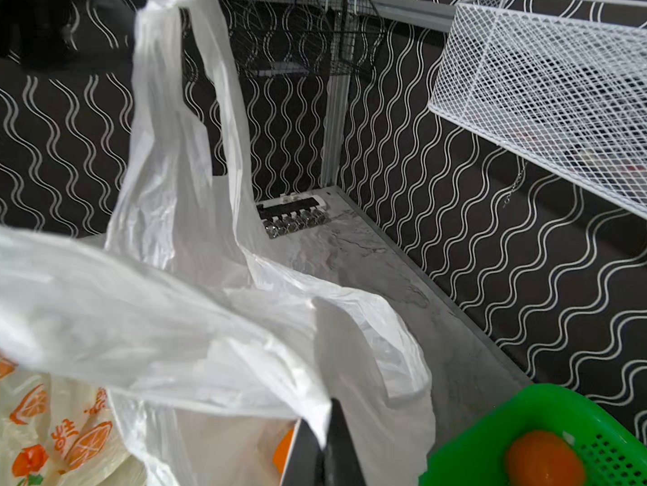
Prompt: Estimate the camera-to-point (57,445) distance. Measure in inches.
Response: roughly 13 inches

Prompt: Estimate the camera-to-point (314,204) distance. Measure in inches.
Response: roughly 29 inches

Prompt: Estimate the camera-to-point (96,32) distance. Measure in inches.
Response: roughly 19 inches

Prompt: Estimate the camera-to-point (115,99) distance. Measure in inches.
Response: roughly 22 inches

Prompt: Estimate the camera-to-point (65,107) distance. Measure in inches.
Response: roughly 21 inches

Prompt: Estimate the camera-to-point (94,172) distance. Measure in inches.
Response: roughly 24 inches

